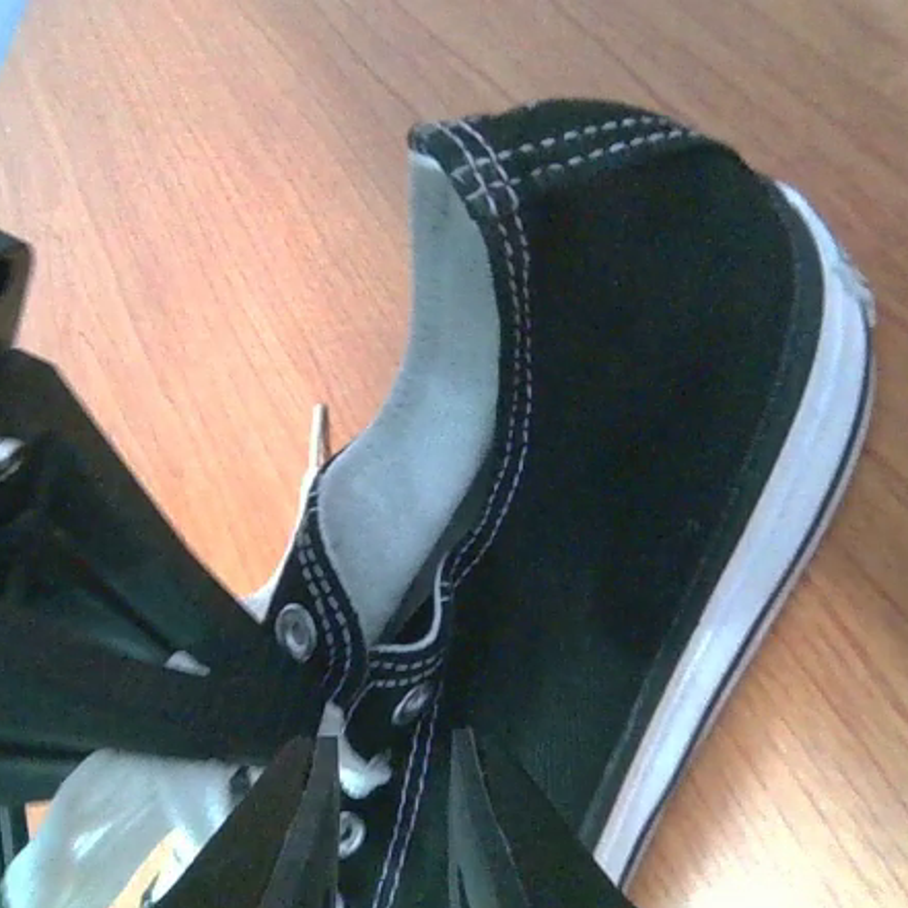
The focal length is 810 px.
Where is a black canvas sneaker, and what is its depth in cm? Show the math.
Pixel: (559, 544)
Opposite edges: (307, 484), (761, 639)
Span in the image = sqrt((761 - 307)^2 + (639 - 484)^2) = 480 px
Actual span ≈ 7.9 cm
Depth = focal length * actual span / span in the image = 810 * 7.9 / 480 = 13.3 cm
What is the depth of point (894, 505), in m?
0.122
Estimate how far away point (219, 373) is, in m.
0.269
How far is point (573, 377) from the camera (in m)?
0.116
